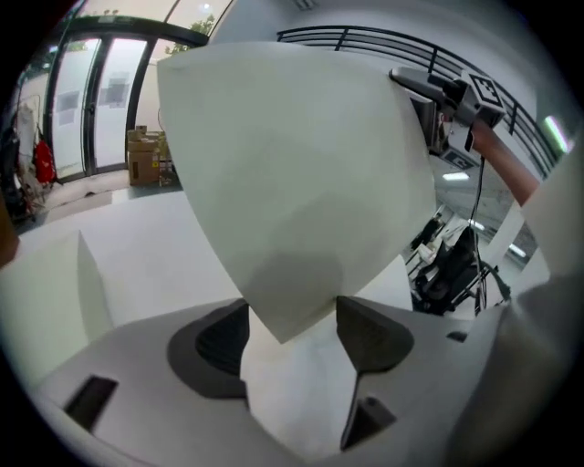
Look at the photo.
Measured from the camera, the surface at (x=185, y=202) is 25 cm away.
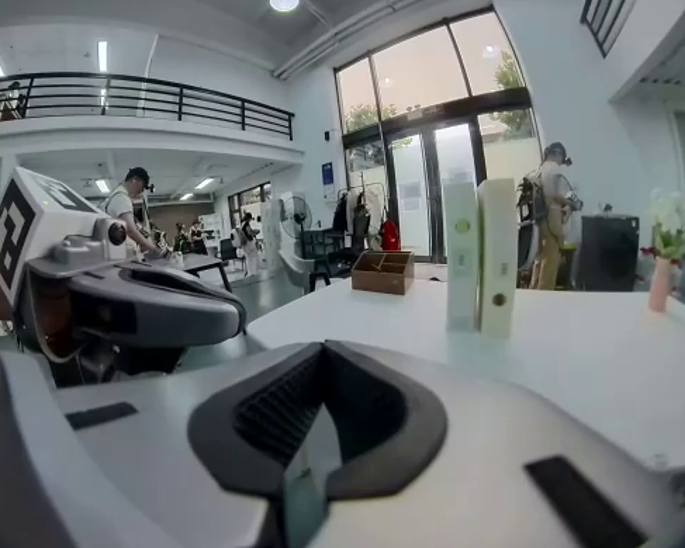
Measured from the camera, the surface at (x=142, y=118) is 175 cm away.
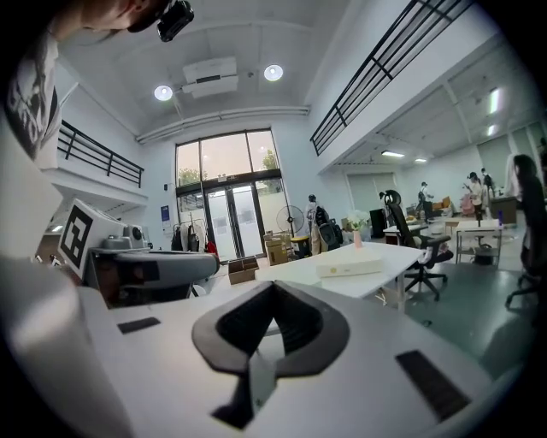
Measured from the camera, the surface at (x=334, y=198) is 407 cm away.
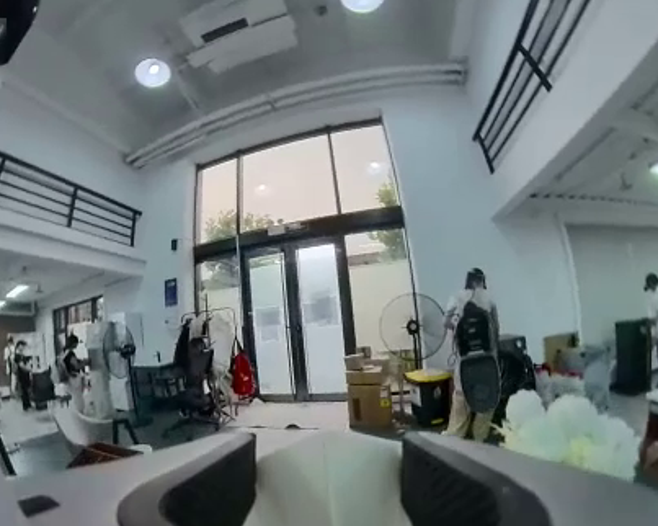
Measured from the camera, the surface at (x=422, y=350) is 278 cm away.
